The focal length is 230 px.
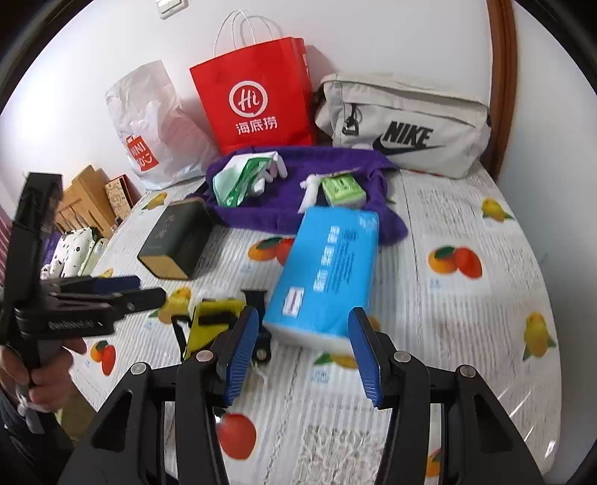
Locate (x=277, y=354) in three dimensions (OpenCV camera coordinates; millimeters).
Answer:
(-27, 106, 226)

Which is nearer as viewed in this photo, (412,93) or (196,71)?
(412,93)

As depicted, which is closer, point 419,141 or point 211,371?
point 211,371

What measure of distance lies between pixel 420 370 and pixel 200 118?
0.671 meters

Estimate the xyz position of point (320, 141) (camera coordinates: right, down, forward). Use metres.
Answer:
(0.041, -0.266, 0.497)

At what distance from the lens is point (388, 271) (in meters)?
0.269

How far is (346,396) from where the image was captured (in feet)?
0.612

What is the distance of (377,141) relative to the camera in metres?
0.378

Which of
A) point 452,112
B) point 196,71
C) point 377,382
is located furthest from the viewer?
point 196,71

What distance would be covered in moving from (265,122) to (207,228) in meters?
0.262

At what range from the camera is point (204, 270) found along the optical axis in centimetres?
31.9

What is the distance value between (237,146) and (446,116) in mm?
454

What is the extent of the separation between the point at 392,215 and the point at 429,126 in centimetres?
20.4

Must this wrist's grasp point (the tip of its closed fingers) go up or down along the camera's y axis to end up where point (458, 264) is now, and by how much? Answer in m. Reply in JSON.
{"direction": "up", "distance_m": 0.022}

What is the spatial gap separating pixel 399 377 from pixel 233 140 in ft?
1.797

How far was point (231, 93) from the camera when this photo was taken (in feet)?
1.241

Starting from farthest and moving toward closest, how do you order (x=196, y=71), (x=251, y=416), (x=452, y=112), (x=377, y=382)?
1. (x=196, y=71)
2. (x=452, y=112)
3. (x=251, y=416)
4. (x=377, y=382)

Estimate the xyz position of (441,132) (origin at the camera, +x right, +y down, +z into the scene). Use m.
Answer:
(0.251, -0.221, 0.321)

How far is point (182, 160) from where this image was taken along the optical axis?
0.456m

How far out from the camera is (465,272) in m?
0.244

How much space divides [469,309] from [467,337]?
1.42 inches

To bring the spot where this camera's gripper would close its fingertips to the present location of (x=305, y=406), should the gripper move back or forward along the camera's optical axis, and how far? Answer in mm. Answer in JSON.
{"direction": "forward", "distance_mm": 57}

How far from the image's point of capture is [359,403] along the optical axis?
17.9 cm

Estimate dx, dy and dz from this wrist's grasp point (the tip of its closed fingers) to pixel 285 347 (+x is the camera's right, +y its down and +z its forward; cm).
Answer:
(-2.0, 6.3, 10.1)

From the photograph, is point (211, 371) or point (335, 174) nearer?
point (211, 371)

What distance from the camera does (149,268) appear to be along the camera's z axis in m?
0.298

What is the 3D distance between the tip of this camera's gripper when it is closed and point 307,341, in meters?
0.086
